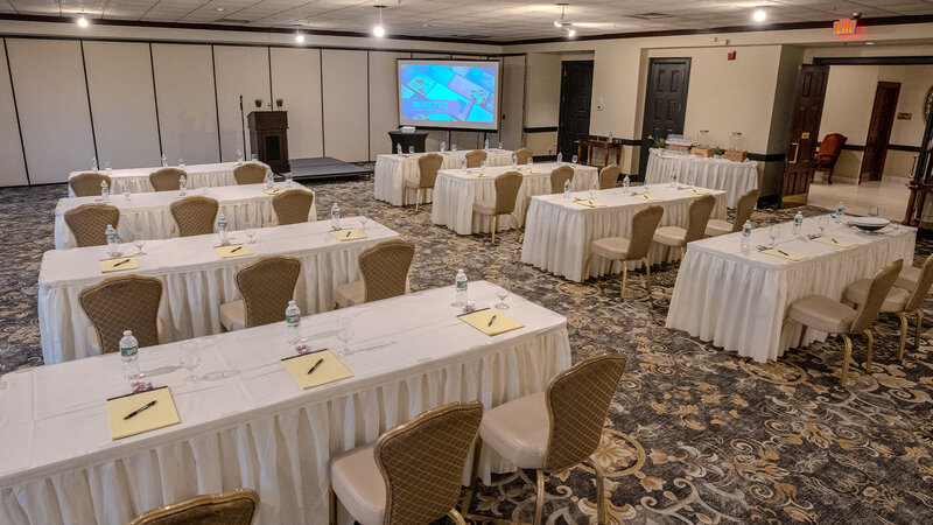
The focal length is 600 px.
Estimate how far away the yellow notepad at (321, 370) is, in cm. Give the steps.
Edges: (282, 361), (353, 376)
Physical span ≈ 34.0 cm
Span in the image = √((353 - 282)² + (376 - 361)²) = 73 px
Depth = focal length · physical span / span in the image = 600 · 34.0 / 73 = 279.5 cm
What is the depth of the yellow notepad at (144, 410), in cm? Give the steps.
Edges: (108, 421), (176, 404)
Physical span ≈ 28.0 cm
Span in the image = √((176 - 108)² + (421 - 404)²) = 70 px
Depth = focal length · physical span / span in the image = 600 · 28.0 / 70 = 240.0 cm
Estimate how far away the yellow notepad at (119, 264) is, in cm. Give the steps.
Edges: (100, 267), (137, 262)
Physical span ≈ 27.9 cm
Span in the image = √((137 - 100)² + (267 - 262)²) = 37 px
Depth = focal length · physical span / span in the image = 600 · 27.9 / 37 = 452.4 cm
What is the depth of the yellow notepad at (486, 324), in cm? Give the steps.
Edges: (458, 316), (523, 327)
Physical span ≈ 37.7 cm
Span in the image = √((523 - 458)² + (327 - 316)²) = 66 px
Depth = focal length · physical span / span in the image = 600 · 37.7 / 66 = 342.7 cm
